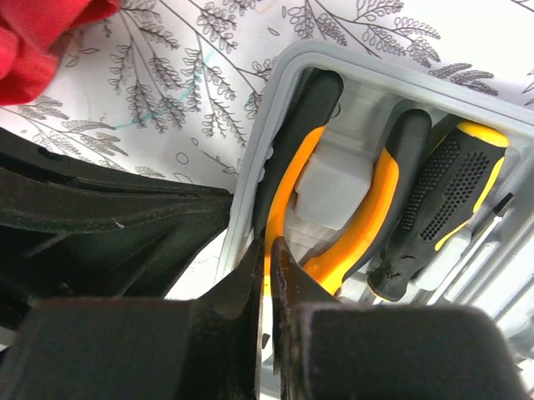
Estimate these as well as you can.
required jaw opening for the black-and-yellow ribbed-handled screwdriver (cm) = 2
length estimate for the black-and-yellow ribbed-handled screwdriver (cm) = 9
